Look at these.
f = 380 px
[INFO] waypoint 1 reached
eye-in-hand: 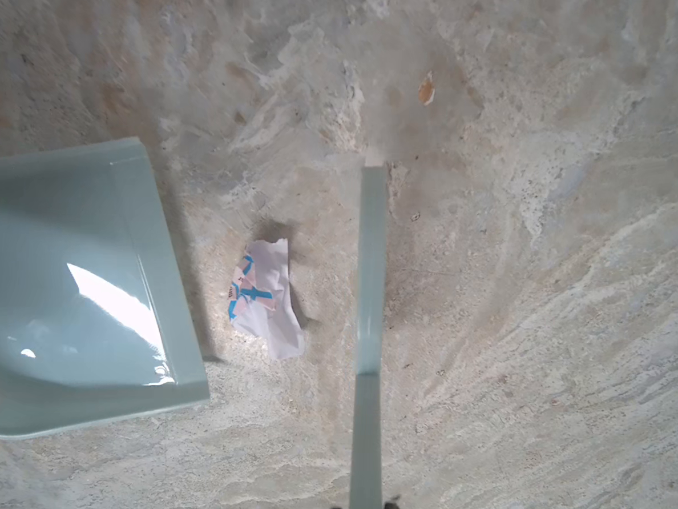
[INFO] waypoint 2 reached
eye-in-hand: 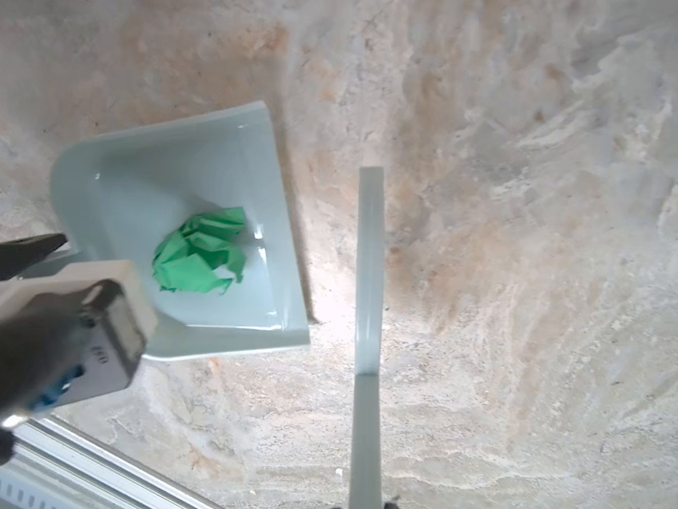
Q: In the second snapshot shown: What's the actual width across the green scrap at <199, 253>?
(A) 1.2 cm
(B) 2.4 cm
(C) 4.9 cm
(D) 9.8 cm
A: C
